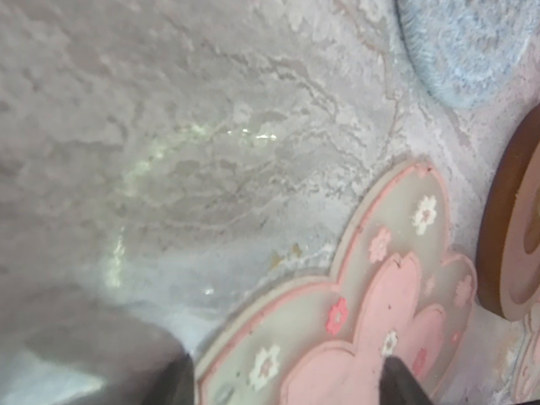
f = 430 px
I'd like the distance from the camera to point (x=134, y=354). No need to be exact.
Its depth is about 9 cm.
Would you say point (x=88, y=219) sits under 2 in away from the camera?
Nope.
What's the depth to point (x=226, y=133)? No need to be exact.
Point (x=226, y=133) sits about 9 cm away.
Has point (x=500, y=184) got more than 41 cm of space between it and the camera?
Nope.
